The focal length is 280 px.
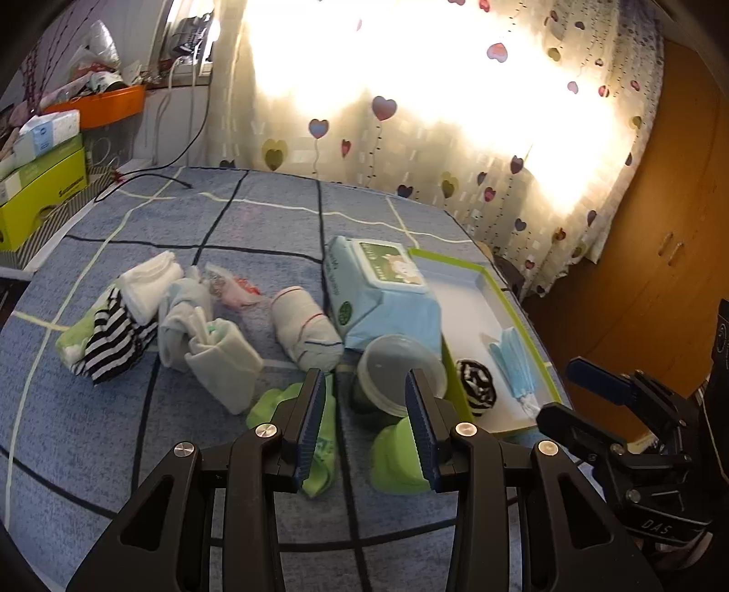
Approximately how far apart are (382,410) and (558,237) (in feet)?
3.221

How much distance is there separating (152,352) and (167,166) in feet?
1.659

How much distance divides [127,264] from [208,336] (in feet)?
0.674

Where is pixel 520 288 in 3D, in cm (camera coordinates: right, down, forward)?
(62.6, -6.8, 98.2)

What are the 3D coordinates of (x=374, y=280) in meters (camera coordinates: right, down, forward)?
(0.011, -0.023, 0.251)

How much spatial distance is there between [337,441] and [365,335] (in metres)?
0.094

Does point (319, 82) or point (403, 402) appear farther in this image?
point (319, 82)

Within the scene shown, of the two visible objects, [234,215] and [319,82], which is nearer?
[234,215]

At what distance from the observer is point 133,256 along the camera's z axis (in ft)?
0.864

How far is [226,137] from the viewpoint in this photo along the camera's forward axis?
18.32 inches

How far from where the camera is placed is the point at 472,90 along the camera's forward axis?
0.526 meters

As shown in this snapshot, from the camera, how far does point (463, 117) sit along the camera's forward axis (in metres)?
0.578

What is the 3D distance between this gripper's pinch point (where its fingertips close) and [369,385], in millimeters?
65

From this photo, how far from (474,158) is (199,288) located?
2.352 ft

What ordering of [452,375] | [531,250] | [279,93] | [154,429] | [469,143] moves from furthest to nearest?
1. [531,250]
2. [469,143]
3. [279,93]
4. [452,375]
5. [154,429]

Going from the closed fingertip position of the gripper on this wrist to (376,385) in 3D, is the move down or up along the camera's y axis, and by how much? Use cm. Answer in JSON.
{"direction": "down", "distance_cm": 2.1}

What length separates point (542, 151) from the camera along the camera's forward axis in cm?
66.6

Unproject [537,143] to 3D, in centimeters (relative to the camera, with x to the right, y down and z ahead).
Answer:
(56.3, -52.2, 65.7)

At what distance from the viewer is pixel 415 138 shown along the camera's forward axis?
590 mm

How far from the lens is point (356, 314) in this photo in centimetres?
25.8

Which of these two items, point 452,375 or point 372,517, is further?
point 452,375

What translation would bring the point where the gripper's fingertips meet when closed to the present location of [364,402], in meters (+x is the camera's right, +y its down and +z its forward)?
(0.002, 0.037, 0.069)

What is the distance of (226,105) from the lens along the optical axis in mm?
412

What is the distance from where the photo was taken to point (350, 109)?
542 millimetres

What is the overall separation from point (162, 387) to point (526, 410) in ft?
1.252

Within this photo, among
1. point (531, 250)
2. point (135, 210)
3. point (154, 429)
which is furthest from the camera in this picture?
point (531, 250)

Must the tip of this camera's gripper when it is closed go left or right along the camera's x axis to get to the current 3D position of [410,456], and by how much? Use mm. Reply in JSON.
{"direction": "right", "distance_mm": 30}
